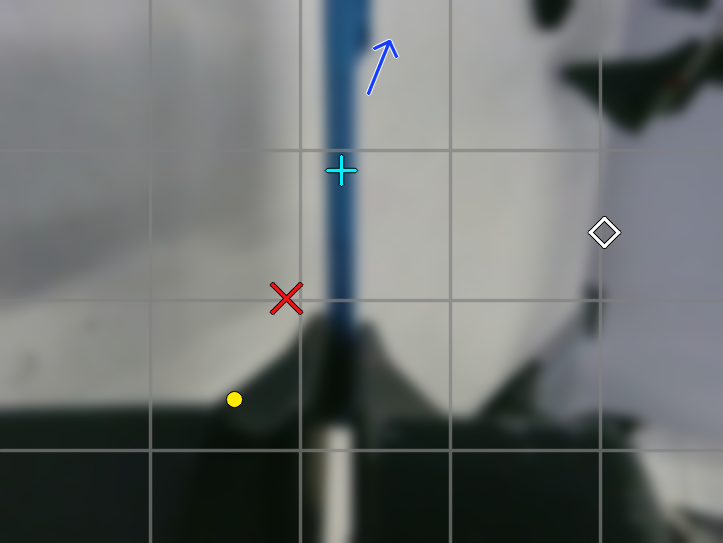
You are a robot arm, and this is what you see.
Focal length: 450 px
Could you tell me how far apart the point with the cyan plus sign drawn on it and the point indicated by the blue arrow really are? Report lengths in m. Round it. About 0.18 meters, straight-line.
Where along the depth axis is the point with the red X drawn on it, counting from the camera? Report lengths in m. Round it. I'd estimate 0.25 meters.
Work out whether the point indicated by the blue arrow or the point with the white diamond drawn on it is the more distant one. The point with the white diamond drawn on it, it's more distant.
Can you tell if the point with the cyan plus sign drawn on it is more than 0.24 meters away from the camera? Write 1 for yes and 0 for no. 0
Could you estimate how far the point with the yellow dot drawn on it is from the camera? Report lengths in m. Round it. The camera is 0.08 meters from the point with the yellow dot drawn on it.
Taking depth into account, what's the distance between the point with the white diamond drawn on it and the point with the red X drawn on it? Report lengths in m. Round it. 0.58 meters or so.
